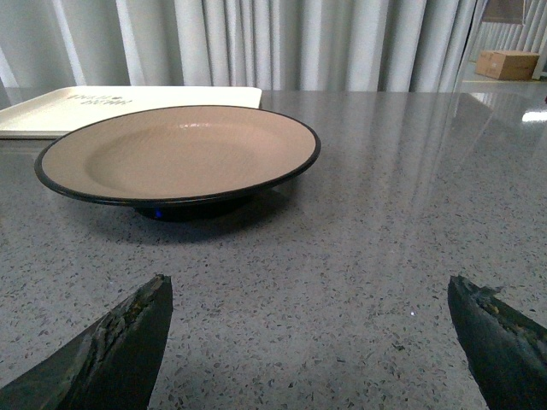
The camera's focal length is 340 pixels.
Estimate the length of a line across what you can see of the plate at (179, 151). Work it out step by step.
Actual size ≈ 19.8 cm
Opposite edges: (37, 175), (319, 153)
Apparent size = √((319 - 37)² + (175 - 153)²) = 283 px
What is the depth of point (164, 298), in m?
0.094
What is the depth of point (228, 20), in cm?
63.4
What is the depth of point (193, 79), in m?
0.702
